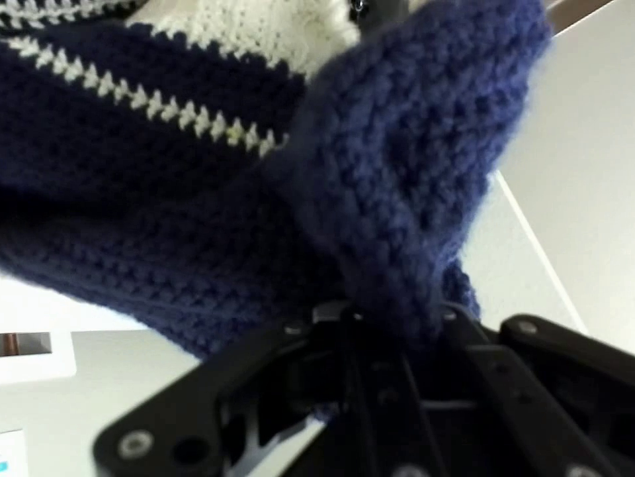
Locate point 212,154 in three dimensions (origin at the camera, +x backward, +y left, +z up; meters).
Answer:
(-0.172, 0.038, 0.030)

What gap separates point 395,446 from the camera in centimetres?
7.5

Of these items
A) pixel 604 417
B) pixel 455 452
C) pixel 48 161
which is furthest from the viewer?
pixel 48 161

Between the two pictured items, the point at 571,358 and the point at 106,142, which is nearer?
the point at 571,358

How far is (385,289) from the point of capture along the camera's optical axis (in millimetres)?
122

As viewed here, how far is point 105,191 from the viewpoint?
0.556ft

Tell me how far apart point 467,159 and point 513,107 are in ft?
0.060

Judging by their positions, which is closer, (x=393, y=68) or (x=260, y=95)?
(x=393, y=68)

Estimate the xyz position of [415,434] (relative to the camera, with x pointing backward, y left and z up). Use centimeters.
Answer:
(-7.8, -1.5, -3.1)

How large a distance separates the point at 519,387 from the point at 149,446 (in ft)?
0.224

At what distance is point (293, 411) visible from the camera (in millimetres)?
123

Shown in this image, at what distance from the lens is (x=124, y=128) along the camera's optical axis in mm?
172

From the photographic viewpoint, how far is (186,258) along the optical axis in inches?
6.10

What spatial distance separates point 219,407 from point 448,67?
0.319 feet

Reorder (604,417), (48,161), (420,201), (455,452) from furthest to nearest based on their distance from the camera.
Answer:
(48,161) → (420,201) → (604,417) → (455,452)

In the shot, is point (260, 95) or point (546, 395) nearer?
point (546, 395)

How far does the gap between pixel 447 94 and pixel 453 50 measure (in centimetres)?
1.1

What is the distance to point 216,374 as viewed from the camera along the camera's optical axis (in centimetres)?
10.1

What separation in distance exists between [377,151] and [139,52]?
108 millimetres

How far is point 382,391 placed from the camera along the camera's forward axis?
9.2 cm

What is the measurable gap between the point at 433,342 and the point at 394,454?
48 mm

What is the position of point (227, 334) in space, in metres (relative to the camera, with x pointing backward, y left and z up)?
(-0.168, 0.032, -0.034)

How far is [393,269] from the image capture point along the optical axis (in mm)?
122
